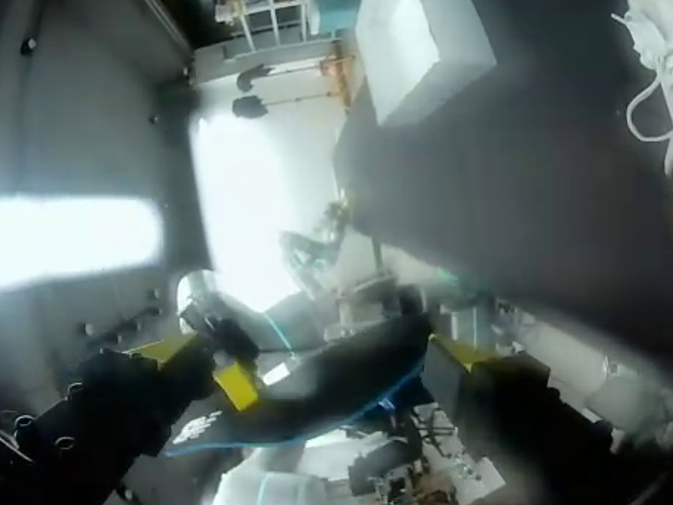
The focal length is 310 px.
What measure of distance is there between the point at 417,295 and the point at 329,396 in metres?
2.375

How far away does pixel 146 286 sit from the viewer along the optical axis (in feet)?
12.065

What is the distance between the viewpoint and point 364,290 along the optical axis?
167.92 inches

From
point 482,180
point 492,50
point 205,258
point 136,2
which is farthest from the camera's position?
point 205,258

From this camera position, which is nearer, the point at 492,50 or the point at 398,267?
the point at 492,50

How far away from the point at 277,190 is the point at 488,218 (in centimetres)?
413.7

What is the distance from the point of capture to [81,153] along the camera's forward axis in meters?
2.414

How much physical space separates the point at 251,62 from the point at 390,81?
452.4 cm

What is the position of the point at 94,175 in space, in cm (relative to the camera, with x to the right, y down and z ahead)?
(-274.3, -82.0, 267.9)

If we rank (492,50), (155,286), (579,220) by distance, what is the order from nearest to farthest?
(579,220)
(492,50)
(155,286)

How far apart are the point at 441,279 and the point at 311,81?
3.616 metres

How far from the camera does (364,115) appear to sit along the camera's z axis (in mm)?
1194

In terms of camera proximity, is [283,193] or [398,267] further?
[283,193]

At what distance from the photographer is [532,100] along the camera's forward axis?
308mm

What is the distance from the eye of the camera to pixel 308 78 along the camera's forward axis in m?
4.230

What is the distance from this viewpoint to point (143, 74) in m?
3.432

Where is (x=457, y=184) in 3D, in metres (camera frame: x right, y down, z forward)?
(0.250, -0.136, 0.598)

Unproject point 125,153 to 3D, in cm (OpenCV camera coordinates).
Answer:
(-276.8, -125.6, 326.3)

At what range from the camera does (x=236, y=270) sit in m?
4.510

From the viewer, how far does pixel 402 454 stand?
10.559 ft

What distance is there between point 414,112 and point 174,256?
464.5 centimetres

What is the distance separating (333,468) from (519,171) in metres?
5.176

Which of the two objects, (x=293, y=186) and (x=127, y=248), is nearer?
(x=127, y=248)
